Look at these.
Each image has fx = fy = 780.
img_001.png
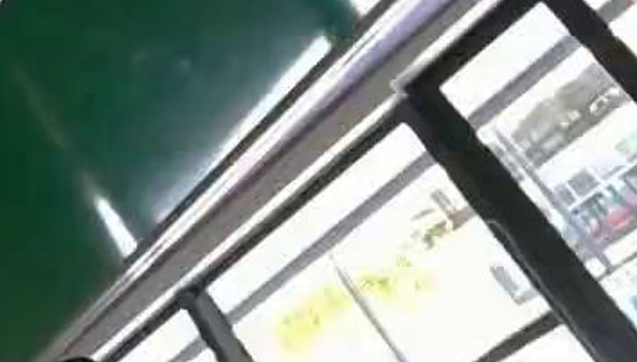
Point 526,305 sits 9.4 feet from the camera.
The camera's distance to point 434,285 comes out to 9.8 feet.
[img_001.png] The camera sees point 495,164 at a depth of 9.6 feet.
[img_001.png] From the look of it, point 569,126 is 9.5 feet from the camera.
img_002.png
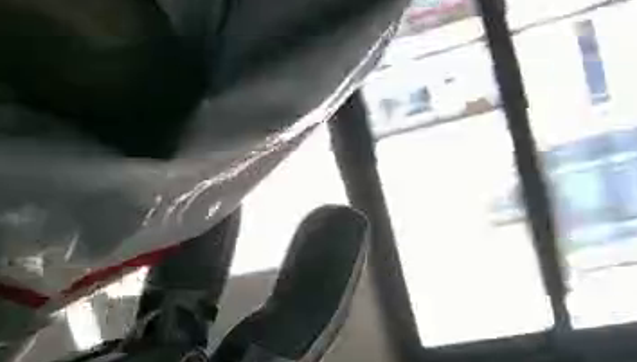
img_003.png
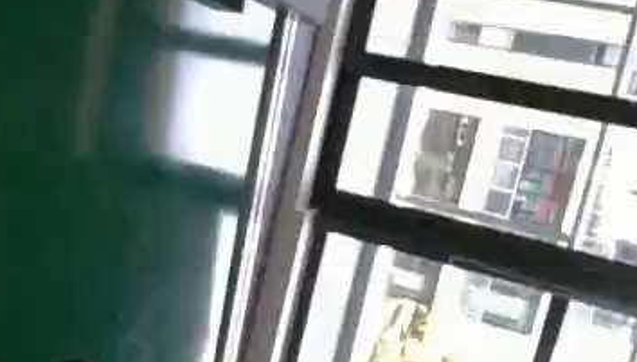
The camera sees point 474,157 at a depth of 10.1 feet.
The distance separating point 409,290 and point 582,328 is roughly 2.0 feet.
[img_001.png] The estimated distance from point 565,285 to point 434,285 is 1.5 feet.
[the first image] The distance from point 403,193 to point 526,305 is 2.0 feet.
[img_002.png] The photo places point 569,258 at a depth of 9.7 feet.
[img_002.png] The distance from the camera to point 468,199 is 9.7 feet.
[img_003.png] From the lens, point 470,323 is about 9.9 feet away.
